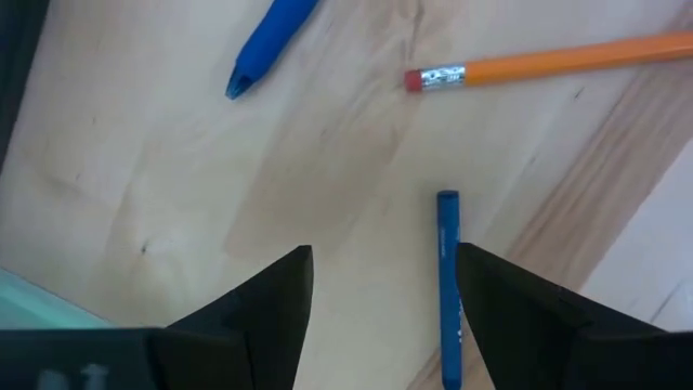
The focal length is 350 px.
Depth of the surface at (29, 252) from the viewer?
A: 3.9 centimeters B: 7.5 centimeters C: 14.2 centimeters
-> C
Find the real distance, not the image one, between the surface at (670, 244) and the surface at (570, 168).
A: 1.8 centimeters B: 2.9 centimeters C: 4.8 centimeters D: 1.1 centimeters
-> C
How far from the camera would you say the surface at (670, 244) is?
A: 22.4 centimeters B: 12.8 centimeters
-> B
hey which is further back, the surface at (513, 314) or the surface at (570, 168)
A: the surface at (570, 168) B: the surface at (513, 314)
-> A
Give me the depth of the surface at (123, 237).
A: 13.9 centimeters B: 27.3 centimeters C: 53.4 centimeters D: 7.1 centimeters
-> A
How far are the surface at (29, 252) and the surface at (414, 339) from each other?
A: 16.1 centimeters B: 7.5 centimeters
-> A
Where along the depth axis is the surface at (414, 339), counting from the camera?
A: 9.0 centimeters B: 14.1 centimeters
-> B
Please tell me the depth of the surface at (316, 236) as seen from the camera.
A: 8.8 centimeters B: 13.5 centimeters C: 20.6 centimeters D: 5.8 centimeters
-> B
